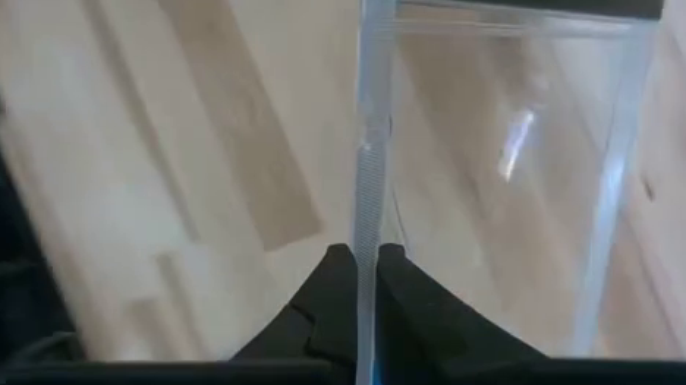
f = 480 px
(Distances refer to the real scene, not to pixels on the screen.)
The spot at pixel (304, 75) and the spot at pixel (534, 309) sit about 20cm from each other.
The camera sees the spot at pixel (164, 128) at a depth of 33cm.
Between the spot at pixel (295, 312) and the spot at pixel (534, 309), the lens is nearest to the spot at pixel (295, 312).
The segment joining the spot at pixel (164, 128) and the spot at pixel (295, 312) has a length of 29cm.
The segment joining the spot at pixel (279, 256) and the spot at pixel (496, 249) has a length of 14cm.
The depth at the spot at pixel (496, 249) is 29cm.
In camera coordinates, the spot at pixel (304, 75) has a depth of 30cm.
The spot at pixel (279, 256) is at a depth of 32cm.
